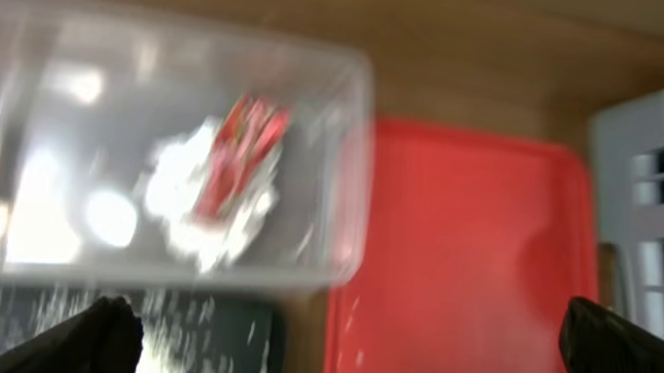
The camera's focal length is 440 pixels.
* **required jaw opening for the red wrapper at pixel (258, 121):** 4.2 cm
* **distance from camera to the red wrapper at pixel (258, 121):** 41.1 cm
